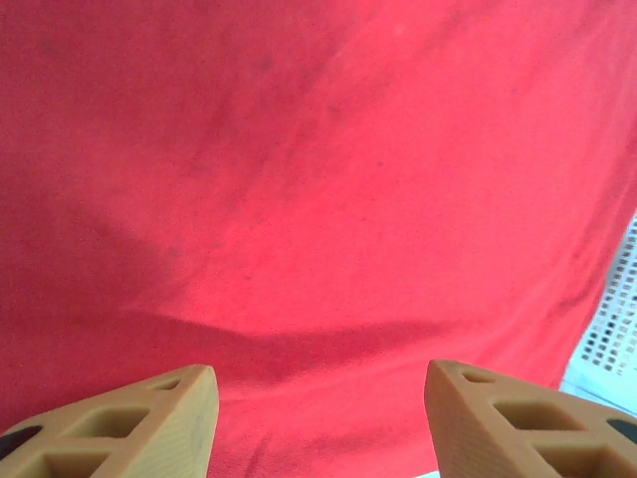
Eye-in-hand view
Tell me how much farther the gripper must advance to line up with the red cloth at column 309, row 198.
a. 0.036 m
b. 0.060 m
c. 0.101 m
b. 0.060 m

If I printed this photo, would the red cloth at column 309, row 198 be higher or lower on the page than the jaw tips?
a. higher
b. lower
a. higher

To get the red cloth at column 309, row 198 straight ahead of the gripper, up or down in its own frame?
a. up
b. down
a. up

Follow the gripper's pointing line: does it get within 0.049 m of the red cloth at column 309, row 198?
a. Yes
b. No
a. Yes

